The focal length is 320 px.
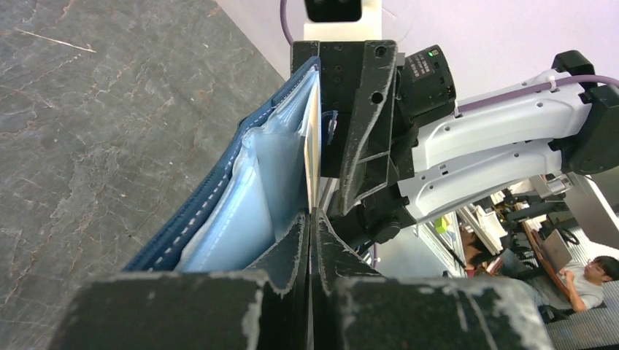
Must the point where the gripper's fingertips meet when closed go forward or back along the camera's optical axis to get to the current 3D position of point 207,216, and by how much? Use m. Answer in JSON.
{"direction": "back", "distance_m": 0.043}

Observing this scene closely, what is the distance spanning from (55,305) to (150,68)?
12.01 inches

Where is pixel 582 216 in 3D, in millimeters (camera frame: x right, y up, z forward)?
(806, -122, 940)

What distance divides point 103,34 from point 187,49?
12.6 cm

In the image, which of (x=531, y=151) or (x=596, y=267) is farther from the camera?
(x=596, y=267)

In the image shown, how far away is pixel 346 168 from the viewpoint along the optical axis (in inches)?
7.00

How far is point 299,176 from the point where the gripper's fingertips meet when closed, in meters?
0.019

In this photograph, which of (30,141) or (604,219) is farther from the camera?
(604,219)

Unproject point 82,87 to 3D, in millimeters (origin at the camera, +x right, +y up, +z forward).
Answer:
(-247, 94, 333)

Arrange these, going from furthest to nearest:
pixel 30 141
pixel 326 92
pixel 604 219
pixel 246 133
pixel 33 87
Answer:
pixel 604 219
pixel 33 87
pixel 30 141
pixel 326 92
pixel 246 133

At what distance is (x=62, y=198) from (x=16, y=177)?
34 mm

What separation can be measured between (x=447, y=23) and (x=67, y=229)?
664mm

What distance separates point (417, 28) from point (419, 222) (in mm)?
391

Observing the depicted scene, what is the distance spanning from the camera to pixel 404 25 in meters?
0.618

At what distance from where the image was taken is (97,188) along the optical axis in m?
0.297

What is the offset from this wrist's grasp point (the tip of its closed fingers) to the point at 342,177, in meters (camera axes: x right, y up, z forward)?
(0.018, 0.018, 0.026)

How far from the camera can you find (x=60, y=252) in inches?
9.92

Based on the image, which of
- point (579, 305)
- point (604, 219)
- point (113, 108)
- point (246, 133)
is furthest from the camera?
point (579, 305)

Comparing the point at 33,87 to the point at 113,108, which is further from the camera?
the point at 113,108

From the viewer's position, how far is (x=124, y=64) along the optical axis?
0.390 metres

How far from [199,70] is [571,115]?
48.8 cm

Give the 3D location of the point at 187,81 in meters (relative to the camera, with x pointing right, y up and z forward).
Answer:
(-0.186, 0.139, 0.462)

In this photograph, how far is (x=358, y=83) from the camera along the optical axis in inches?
8.99

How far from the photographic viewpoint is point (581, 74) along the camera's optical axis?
0.334 m

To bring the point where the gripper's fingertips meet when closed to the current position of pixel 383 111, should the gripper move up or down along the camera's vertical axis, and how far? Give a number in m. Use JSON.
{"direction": "up", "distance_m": 0.064}

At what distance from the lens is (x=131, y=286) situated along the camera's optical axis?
0.115 feet

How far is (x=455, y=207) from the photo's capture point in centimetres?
44.4
